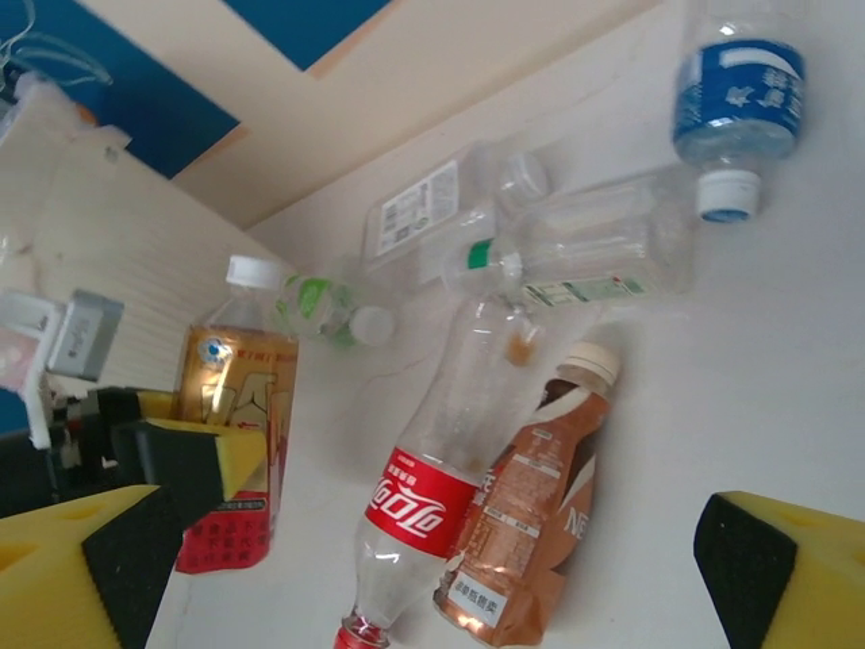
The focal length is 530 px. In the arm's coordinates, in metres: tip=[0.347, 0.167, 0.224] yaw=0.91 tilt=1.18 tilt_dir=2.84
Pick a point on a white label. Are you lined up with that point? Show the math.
White label: pixel (479, 601)
Where the gripper would land if lowered straight down: (749, 607)
Offset right in the image ≈ -0.098 m
Offset up in the image ≈ 0.004 m
Image right, in the arm's axes = (cos(yaw), sin(yaw)) = (cos(0.91), sin(0.91)) = (0.614, 0.790)
Image up, in the arm's axes = (-sin(yaw), cos(yaw)) = (-0.790, 0.614)
Move = offset right × image right + offset up × image up = -0.098 × (0.614, 0.790) + 0.004 × (-0.790, 0.614) = (-0.063, -0.075) m
Target = tip + move = (0.347, 0.167) + (-0.063, -0.075) = (0.284, 0.092) m
Length of the move = √((-0.063)² + (-0.075)²) = 0.098 m
Lined up (within 0.02 m)? 0.098 ≥ 0.02, so no
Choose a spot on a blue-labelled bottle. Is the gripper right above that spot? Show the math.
Blue-labelled bottle: pixel (739, 87)
Where the gripper would land if lowered straight down: (749, 607)
Offset right in the image ≈ 0.080 m
Offset up in the image ≈ 0.232 m
Image right, in the arm's axes = (cos(yaw), sin(yaw)) = (cos(0.91), sin(0.91)) = (0.614, 0.790)
Image up, in the arm's axes = (-sin(yaw), cos(yaw)) = (-0.790, 0.614)
Move = offset right × image right + offset up × image up = 0.080 × (0.614, 0.790) + 0.232 × (-0.790, 0.614) = (-0.134, 0.206) m
Target = tip + move = (0.347, 0.167) + (-0.134, 0.206) = (0.213, 0.373) m
Length of the move = √((-0.134)² + 0.206²) = 0.246 m
Lined up (within 0.02 m)? 0.246 ≥ 0.02, so no
